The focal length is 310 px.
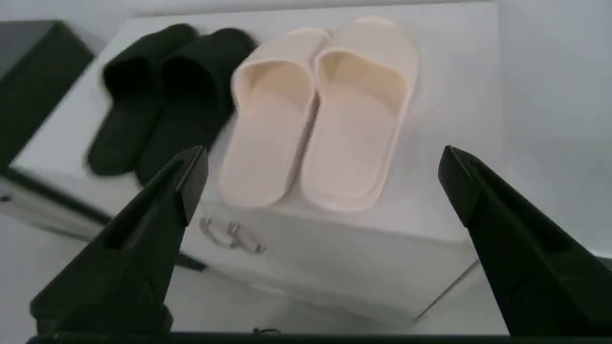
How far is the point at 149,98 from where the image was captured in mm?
470

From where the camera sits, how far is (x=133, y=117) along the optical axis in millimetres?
450

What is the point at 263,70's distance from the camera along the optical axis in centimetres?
41.9

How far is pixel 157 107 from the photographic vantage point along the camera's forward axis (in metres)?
0.462

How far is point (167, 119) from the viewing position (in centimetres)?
44.8

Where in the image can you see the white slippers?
(320, 114)
